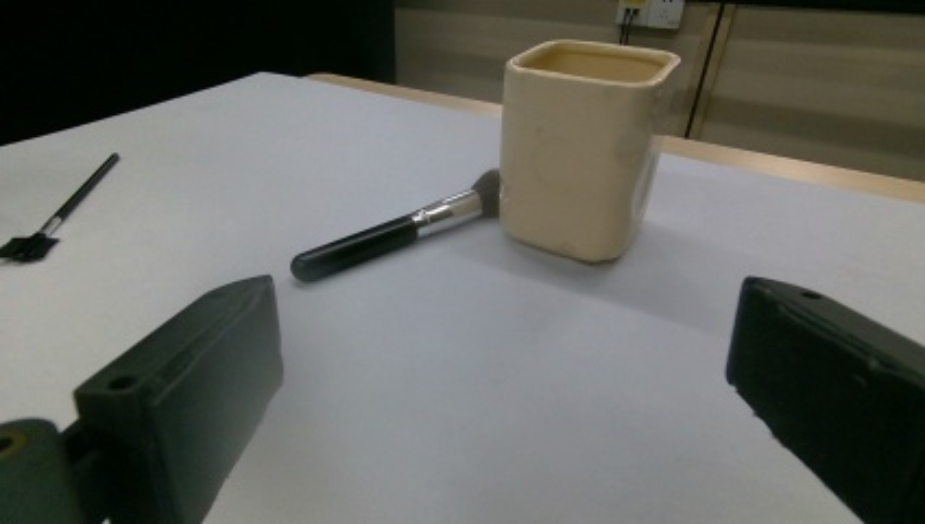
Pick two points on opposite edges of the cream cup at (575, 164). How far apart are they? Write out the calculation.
True size ~ 13.3 cm
Endpoints: (560, 255), (596, 42)
Size in the image = sqrt((596 - 560)**2 + (255 - 42)**2) = 216 px
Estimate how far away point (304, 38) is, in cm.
114.3
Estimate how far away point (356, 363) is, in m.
0.228
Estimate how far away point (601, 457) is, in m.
0.186
